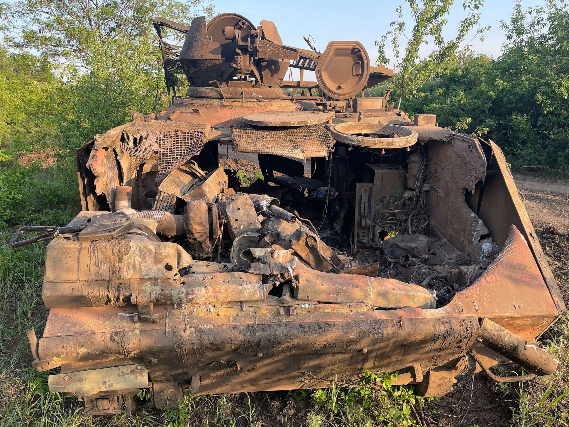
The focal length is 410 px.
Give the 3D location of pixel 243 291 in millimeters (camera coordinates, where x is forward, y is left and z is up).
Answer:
(2516, 251, -477)

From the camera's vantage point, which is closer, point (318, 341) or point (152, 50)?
point (318, 341)

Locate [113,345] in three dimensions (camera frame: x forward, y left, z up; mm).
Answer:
(2339, 981, -752)

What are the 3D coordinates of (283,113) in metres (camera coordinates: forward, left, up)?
(5.18, 0.02, 1.26)

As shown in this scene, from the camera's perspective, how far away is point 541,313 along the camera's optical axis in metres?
2.72

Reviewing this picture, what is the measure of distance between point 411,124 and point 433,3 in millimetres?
7209

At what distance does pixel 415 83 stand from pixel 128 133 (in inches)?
379

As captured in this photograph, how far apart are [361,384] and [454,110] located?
1275 centimetres

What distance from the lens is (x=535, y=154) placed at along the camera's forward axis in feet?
38.9

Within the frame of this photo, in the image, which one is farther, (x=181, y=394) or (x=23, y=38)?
(x=23, y=38)

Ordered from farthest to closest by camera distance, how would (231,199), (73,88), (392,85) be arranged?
(392,85)
(73,88)
(231,199)

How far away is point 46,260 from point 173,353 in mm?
927

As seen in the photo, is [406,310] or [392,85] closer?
[406,310]

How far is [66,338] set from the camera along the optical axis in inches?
91.4

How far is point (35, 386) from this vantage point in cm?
297

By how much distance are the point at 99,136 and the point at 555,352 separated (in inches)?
179

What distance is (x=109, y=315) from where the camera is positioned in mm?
2449

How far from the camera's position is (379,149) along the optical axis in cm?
519

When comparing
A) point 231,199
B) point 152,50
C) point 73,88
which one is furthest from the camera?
point 152,50

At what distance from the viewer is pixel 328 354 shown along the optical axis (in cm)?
256

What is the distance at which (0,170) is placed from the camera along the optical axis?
6672mm

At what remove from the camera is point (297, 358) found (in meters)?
2.57

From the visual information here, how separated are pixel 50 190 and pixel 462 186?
678 centimetres
